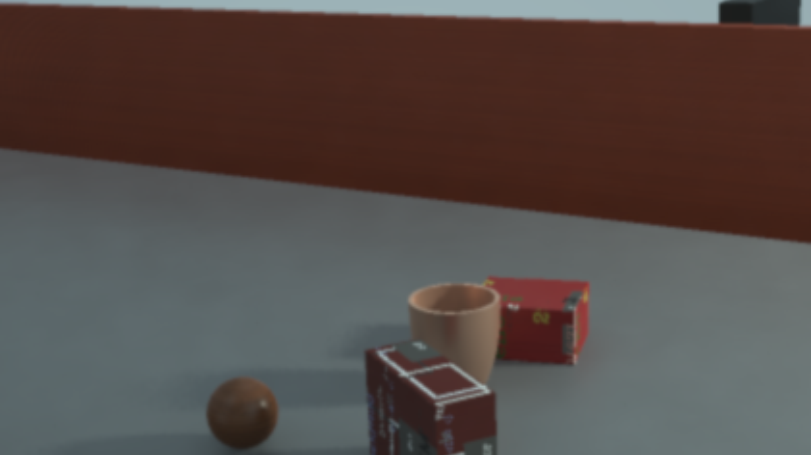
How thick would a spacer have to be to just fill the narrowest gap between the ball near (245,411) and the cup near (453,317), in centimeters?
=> 10.2 cm
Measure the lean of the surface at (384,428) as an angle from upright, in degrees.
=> 0 degrees
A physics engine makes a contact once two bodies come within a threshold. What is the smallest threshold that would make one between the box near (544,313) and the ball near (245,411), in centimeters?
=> 16.7 cm
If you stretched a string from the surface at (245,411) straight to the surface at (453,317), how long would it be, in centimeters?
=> 14.3 cm
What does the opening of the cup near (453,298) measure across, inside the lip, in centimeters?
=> 5.3 cm
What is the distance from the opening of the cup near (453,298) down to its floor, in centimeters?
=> 5.7 cm
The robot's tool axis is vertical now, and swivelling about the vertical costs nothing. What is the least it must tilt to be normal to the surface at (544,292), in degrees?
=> 0 degrees
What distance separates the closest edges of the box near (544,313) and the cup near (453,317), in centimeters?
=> 2.0 cm
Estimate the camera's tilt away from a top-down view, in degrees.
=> 74 degrees
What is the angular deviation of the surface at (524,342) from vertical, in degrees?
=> 0 degrees
